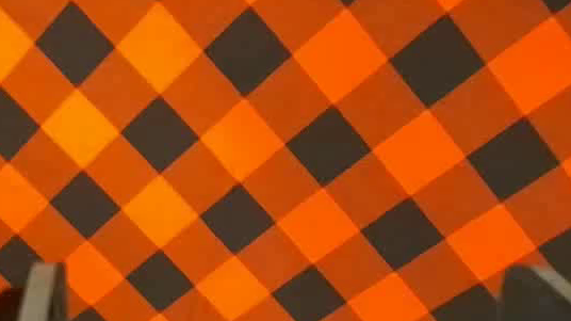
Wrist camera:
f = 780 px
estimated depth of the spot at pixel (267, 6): 47.1 centimetres.
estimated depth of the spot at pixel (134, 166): 52.5 centimetres.
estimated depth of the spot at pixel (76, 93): 50.2 centimetres.
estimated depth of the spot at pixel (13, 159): 52.7 centimetres.
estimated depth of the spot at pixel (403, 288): 55.8 centimetres.
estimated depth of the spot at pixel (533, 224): 52.9 centimetres.
